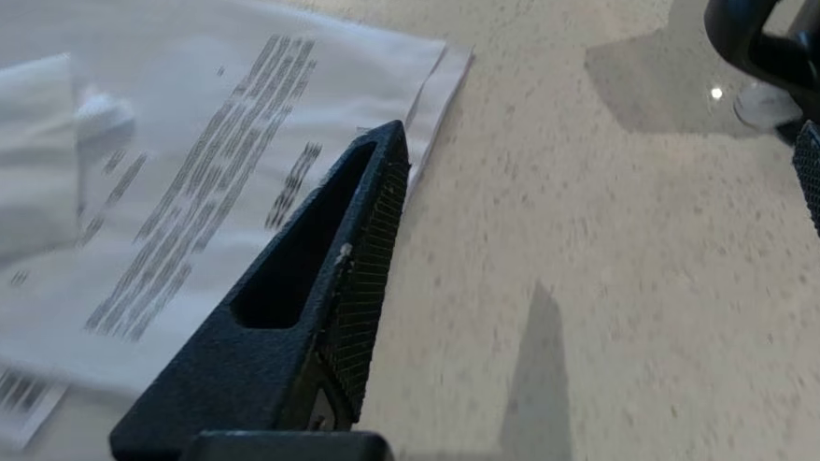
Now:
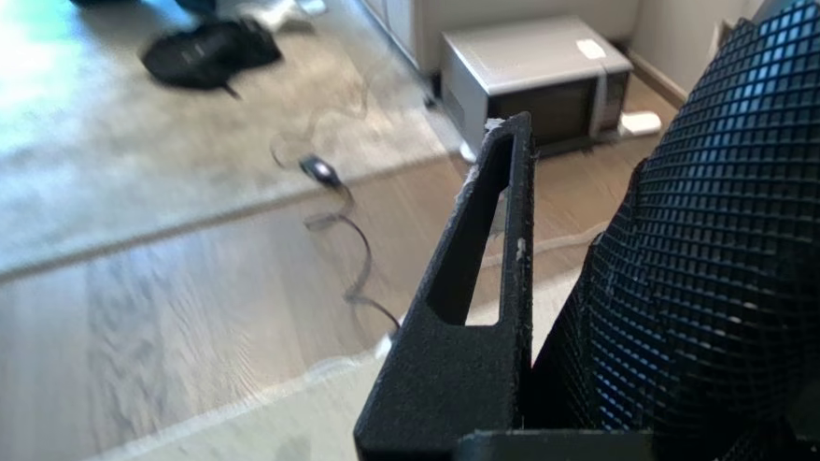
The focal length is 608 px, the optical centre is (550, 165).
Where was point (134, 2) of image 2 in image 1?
out of view
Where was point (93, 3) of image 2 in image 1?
out of view
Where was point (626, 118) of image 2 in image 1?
out of view
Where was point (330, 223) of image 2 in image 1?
out of view
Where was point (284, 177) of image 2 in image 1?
out of view
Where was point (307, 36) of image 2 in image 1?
out of view
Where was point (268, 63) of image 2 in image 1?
out of view
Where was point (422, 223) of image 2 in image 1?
out of view
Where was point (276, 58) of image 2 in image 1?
out of view
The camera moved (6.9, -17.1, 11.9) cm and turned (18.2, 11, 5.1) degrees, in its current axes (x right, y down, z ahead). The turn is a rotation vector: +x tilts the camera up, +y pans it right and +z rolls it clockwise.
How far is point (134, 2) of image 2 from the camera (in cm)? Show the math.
Same point in image 1: out of view, so can't triangulate
Depth by eye ≈ 223.0 cm
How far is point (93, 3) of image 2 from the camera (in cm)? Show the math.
Same point in image 1: out of view, so can't triangulate
Depth by eye ≈ 217.6 cm
